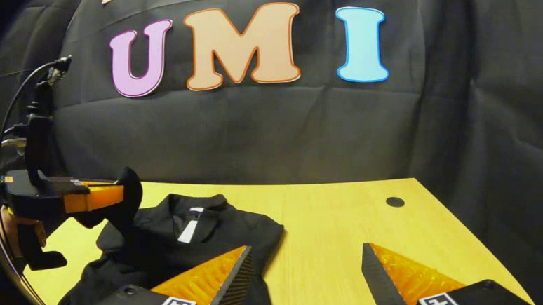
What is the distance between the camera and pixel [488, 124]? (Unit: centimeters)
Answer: 56.0 cm.
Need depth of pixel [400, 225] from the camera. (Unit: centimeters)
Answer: 45.8 cm.
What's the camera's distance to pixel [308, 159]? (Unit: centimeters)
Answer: 74.4 cm.
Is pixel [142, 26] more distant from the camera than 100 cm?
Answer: No.
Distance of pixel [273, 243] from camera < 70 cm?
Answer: Yes.
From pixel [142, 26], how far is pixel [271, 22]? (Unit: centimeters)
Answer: 49.1 cm.
